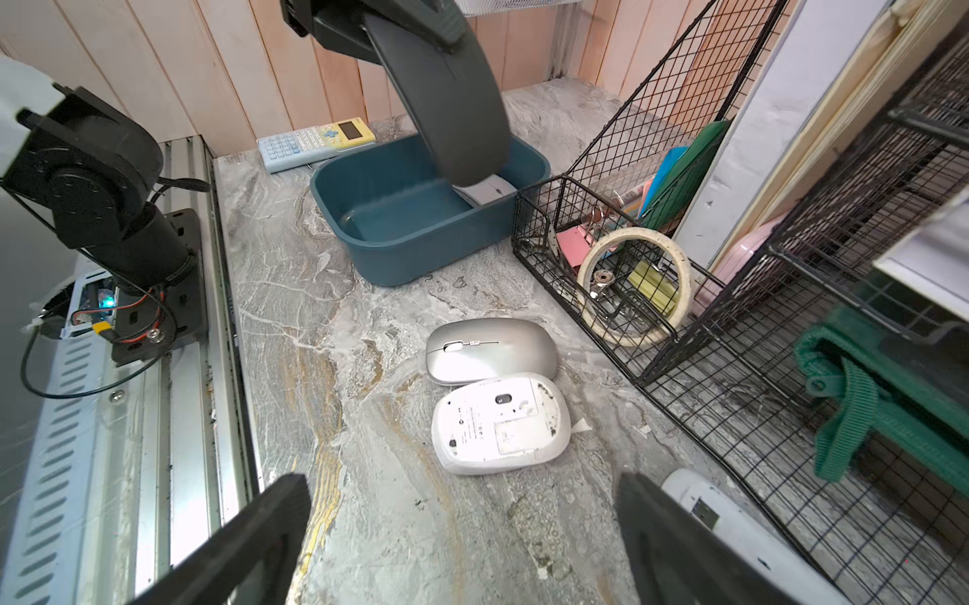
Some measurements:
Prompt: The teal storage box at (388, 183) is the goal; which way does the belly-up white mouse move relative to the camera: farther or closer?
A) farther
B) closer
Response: A

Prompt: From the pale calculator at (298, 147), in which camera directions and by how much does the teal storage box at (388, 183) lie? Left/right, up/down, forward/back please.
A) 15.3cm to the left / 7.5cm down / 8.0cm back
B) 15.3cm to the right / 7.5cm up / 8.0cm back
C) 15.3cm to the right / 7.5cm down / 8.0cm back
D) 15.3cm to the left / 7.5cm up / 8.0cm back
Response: C

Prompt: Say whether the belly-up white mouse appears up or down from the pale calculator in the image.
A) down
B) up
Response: A

